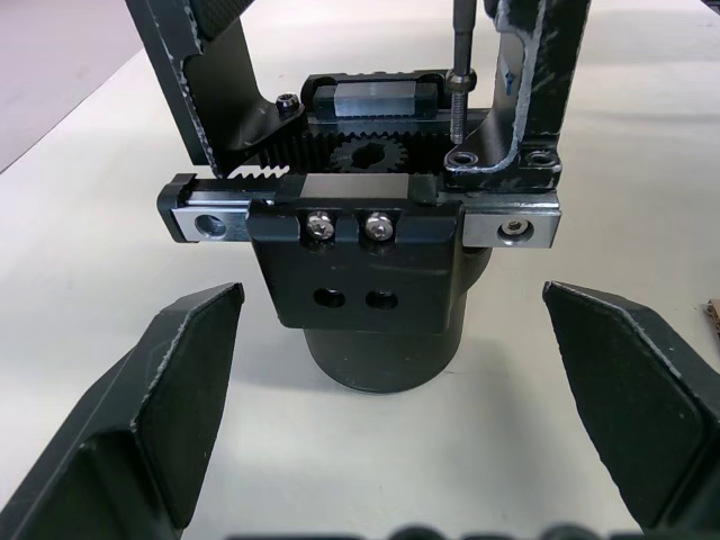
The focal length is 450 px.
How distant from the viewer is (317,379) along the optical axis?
0.12m

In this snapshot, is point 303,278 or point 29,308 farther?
point 29,308

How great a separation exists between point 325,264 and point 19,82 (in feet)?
0.94

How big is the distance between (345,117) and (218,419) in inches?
2.82

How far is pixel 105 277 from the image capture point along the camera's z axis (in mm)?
151

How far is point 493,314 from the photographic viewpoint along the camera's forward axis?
12.7cm

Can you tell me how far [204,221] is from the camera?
0.302 feet

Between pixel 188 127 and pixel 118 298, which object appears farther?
pixel 118 298

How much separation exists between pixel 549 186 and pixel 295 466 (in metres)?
0.08

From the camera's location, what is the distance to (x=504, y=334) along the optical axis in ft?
0.40

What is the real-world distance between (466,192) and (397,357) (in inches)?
1.82

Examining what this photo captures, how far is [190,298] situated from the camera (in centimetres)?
8.7

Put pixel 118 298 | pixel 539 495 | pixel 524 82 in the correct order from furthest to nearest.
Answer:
pixel 118 298, pixel 539 495, pixel 524 82

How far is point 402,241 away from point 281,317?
3.4 cm

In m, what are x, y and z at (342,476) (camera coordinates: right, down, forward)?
(-0.004, 0.048, 0.102)

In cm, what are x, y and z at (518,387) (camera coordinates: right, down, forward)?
(4.0, 3.0, 11.1)

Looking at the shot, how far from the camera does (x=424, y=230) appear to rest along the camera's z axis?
7.2 centimetres

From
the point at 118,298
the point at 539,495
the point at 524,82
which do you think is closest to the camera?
the point at 524,82

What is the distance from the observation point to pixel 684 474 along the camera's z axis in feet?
0.20

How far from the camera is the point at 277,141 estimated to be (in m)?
0.10

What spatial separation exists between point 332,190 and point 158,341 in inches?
1.49

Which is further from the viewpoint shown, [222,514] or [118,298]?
[118,298]

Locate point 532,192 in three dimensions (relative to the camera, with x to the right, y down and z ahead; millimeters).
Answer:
(31, -13, 79)
